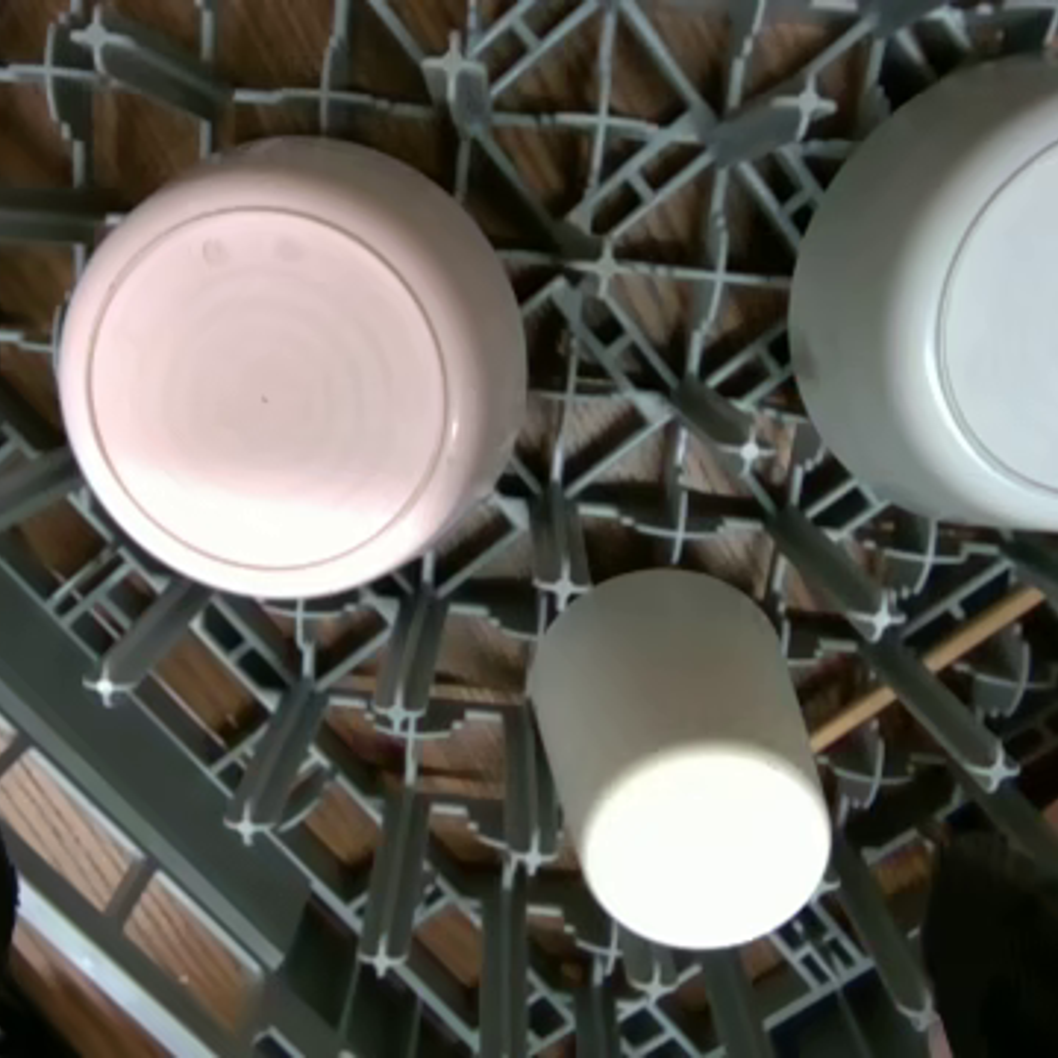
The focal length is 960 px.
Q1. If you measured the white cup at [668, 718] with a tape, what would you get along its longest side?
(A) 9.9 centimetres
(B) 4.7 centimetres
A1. (A) 9.9 centimetres

